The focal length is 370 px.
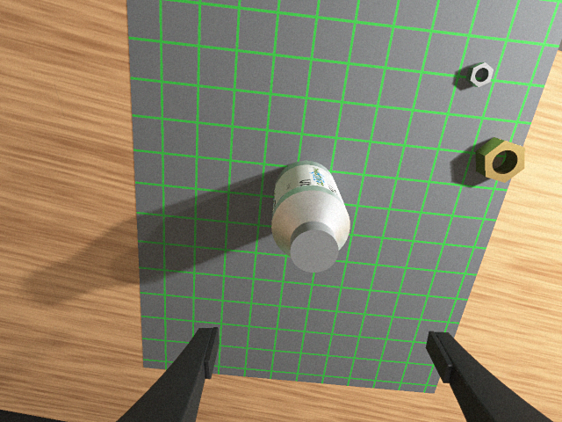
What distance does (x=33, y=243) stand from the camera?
1.180 ft

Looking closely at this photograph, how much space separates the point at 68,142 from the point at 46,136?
0.018m

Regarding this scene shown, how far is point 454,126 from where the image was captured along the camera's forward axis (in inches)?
12.29

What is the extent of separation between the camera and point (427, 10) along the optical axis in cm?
28.0

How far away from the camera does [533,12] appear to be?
280mm

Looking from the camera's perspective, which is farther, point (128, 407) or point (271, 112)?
point (128, 407)

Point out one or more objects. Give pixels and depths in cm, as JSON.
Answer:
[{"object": "bottle", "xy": [309, 216], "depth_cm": 23.7}, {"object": "nut", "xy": [508, 163], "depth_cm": 31.6}]

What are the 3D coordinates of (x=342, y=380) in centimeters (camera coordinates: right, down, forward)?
(7.0, 19.5, 42.2)

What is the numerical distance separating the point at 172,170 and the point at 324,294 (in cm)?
19.4

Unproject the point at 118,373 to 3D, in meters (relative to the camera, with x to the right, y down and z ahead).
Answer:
(-0.188, 0.187, 0.422)

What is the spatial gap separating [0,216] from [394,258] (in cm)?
38.3

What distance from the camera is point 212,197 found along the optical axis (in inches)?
13.35

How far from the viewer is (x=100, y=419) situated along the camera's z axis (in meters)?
0.451

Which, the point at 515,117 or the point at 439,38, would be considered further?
the point at 515,117

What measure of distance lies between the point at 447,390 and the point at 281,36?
421 mm

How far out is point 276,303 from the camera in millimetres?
383

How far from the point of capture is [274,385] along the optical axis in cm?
42.7

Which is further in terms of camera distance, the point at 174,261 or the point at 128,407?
the point at 128,407
